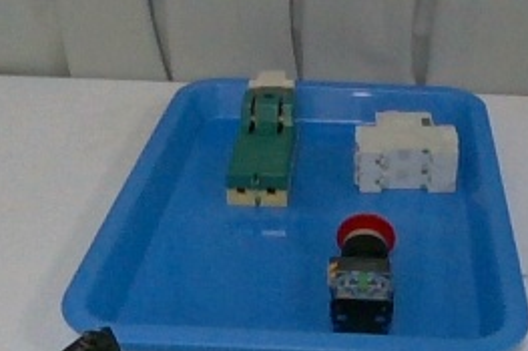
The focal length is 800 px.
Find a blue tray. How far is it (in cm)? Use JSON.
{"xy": [185, 269], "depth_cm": 52.4}
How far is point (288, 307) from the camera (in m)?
0.49
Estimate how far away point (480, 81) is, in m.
0.74
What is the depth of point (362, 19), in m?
0.70
